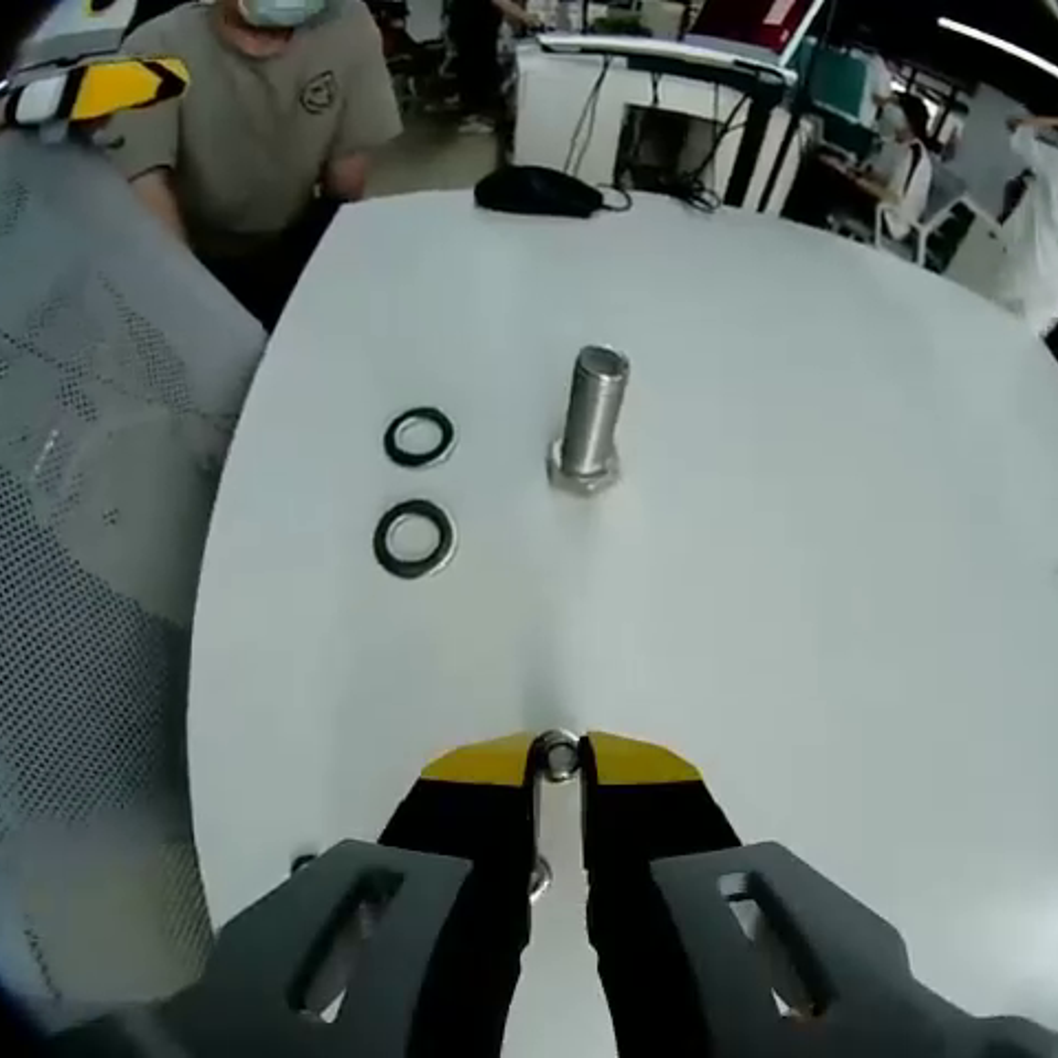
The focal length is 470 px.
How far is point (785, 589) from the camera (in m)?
0.192
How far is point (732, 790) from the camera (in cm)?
15.1
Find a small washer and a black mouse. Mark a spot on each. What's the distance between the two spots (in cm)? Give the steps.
Small washer: pixel (413, 461), depth ≈ 20.9 cm
Black mouse: pixel (516, 188), depth ≈ 32.1 cm
Offset across the image ≈ 26.4 cm
Depth offset = 32.1 - 20.9 = 11.2 cm
Distance = √(offset across the image² + depth offset²) = √(26.4² + 11.2²) = 28.7 cm
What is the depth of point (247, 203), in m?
0.495
